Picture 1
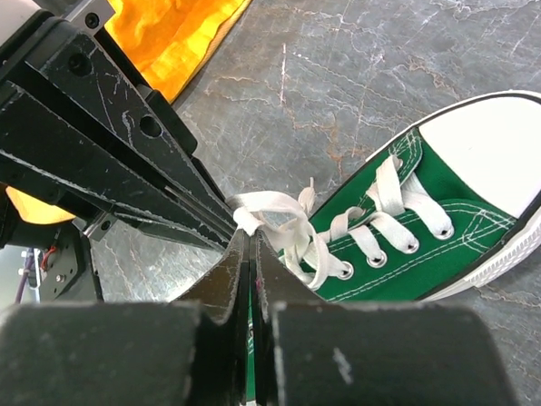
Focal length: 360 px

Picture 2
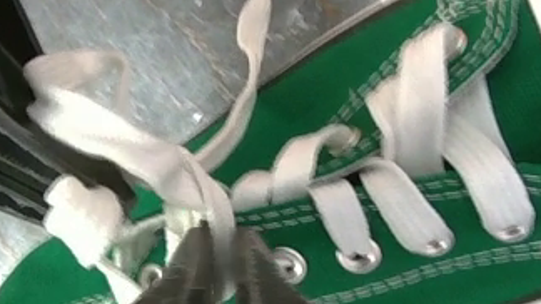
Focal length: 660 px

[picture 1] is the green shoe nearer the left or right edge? right
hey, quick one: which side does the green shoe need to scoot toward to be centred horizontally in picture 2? left
